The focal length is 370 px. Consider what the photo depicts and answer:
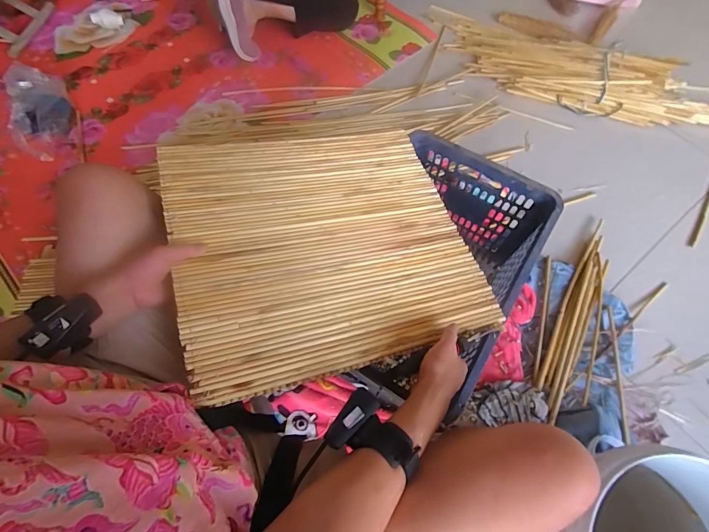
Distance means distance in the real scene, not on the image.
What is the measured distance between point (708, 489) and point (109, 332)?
2.833ft

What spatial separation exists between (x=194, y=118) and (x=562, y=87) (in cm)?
120.8

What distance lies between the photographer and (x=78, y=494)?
0.721 feet

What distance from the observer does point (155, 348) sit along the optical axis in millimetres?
490

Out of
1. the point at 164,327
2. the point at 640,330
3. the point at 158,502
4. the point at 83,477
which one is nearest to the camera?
the point at 83,477

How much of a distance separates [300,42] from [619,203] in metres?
1.190

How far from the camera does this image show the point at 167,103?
47.22 inches

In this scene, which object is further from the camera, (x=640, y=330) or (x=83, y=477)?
(x=640, y=330)

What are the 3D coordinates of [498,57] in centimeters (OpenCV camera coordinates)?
(51.3, -73.9, 130.0)

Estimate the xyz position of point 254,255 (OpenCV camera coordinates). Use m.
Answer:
(-0.150, -0.016, 0.546)

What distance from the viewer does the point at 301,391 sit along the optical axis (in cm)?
80.4

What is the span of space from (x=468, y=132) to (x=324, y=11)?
0.635m

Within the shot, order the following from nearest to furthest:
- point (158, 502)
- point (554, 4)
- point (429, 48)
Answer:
point (158, 502) → point (429, 48) → point (554, 4)

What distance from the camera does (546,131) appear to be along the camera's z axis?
1197mm

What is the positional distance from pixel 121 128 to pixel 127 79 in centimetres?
23.3

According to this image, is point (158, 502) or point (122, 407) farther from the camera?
point (122, 407)

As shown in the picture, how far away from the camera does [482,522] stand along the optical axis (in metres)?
0.335

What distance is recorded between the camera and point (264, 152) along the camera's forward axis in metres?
0.653

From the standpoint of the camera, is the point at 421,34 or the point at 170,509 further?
the point at 421,34

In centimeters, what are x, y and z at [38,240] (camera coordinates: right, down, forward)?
(-81.3, -6.7, 94.2)

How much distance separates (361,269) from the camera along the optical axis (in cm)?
57.6

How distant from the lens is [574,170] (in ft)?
3.666

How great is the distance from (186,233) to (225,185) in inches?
4.34
